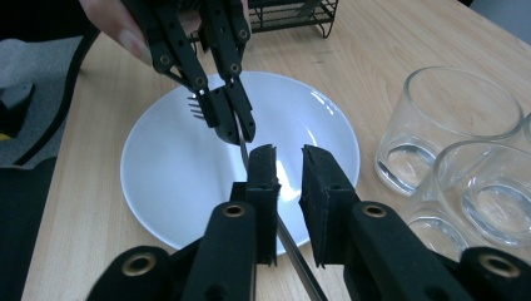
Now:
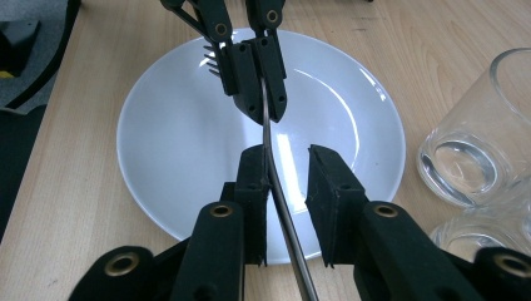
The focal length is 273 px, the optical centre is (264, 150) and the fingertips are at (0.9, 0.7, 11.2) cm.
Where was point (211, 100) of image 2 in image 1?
[197, 136]
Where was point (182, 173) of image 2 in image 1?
[180, 198]
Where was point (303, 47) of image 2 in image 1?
[269, 83]
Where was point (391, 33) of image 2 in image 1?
[345, 62]
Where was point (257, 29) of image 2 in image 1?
[225, 78]
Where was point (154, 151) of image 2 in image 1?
[153, 182]
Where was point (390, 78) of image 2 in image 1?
[346, 99]
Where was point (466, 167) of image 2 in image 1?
[416, 165]
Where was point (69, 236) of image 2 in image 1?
[85, 262]
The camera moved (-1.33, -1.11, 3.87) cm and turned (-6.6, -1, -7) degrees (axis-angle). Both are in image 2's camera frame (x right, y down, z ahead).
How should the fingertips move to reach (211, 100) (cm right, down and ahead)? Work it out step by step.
Match in image 1: (197, 136)
Lens distortion: small
Without the rotation = (197, 136) rotated by (6.6, 1, 7) degrees = (205, 96)
Shift in x = 205 - 211 = -6 px, too small to triangulate
Depth by eye ~ 22.3 cm
Right of the camera = (x - centre x) * depth / focal length = (211 - 264) * 22.3 / 273 = -4.3 cm
Down from the camera = (y - centre y) * depth / focal length = (100 - 150) * 22.3 / 273 = -4.1 cm
From the fingertips = (right, down, depth) - fingertips = (-4.3, -4.1, 22.3) - (0.9, 0.7, 11.2) = (-5.2, -4.8, 11.1) cm
Is that point where the fingertips would close? no
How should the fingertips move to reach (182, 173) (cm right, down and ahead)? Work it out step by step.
Match in image 1: (180, 198)
Lens distortion: small
Without the rotation = (180, 198) rotated by (6.6, 1, 7) degrees = (183, 156)
Shift in y = 156 - 173 = -17 px
Pixels from centre = 156 - 150 = 6 px
Depth = (focal length * move down - pixels from centre * move ahead) / shift = (273 * (-1.11) - 6 * 3.87) / (-17) = (-303.03 - 23.22) / (-17) = -326.25 / (-17) = 19.2 cm
Right of the camera = (x - centre x) * depth / focal length = (182 - 264) * 19.2 / 273 = -5.8 cm
Down from the camera = (y - centre y) * depth / focal length = (173 - 150) * 19.2 / 273 = 1.6 cm
From the fingertips = (right, down, depth) - fingertips = (-5.8, 1.6, 19.2) - (0.9, 0.7, 11.2) = (-6.7, 0.9, 8.0) cm
Is that point where the fingertips would close? no
